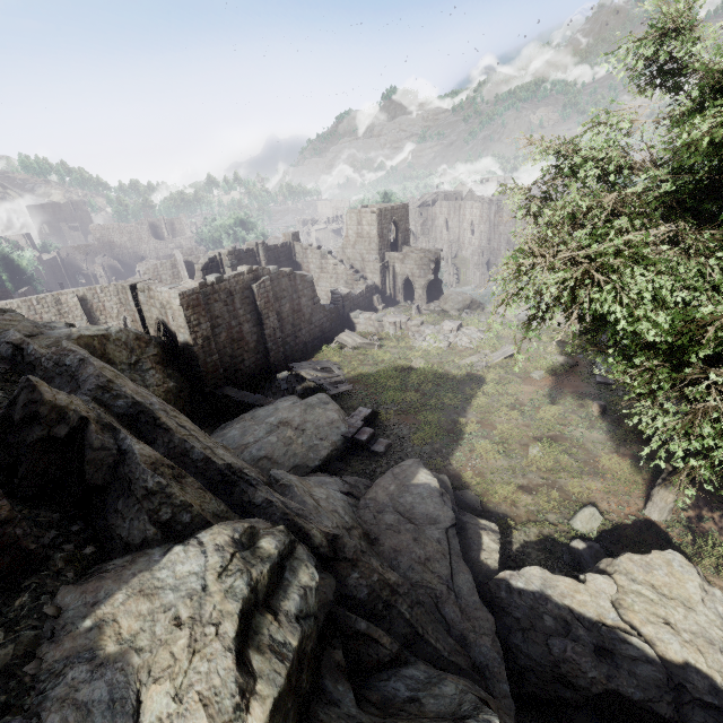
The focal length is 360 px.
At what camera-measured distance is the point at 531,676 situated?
7531 millimetres

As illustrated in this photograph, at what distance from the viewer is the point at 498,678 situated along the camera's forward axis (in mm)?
6668

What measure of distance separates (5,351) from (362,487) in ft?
41.9

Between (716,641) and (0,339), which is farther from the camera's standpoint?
(0,339)

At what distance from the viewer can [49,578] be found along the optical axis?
4.77 meters

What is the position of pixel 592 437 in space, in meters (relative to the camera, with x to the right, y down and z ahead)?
(9.65, 3.18, 15.09)

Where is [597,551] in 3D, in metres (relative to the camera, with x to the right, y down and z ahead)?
(6.71, 5.43, 10.30)

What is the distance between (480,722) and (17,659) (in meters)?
5.24

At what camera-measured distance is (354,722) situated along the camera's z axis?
424 cm

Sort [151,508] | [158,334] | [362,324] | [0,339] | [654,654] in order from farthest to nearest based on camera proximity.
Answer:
[362,324] > [158,334] > [0,339] > [654,654] > [151,508]

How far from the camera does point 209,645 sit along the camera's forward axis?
12.9ft

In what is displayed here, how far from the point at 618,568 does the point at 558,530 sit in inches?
139

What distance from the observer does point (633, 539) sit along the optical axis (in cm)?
1068

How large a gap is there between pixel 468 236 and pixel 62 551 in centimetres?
7112

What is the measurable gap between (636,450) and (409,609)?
12363mm

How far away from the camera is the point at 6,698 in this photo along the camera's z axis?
3.61 m

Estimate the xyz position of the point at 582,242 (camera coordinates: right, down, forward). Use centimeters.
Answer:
(409, -221, 669)

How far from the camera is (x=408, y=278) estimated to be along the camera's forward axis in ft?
139

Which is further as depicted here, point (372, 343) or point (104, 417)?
point (372, 343)

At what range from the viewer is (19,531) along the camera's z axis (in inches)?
183

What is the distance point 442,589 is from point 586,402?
1315cm

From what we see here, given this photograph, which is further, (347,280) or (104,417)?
(347,280)

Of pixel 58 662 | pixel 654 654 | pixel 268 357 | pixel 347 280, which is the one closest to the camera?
pixel 58 662
